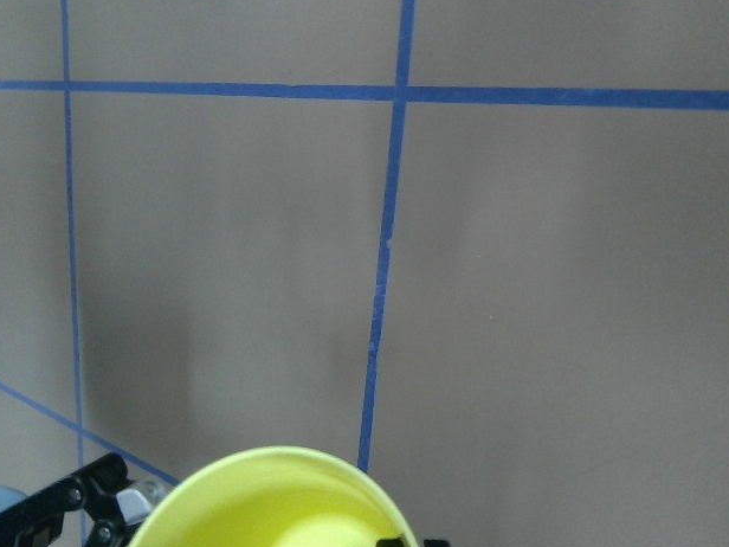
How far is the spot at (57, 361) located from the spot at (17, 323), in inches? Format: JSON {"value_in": 3.7}
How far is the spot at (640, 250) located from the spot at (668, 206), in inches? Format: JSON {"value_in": 1.1}
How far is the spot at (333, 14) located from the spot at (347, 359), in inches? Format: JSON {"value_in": 10.2}
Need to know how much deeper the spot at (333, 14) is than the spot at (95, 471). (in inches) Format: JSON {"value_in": 5.9}
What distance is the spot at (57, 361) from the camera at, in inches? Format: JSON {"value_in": 26.8}
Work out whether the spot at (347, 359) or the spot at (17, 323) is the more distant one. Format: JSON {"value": "spot at (17, 323)"}
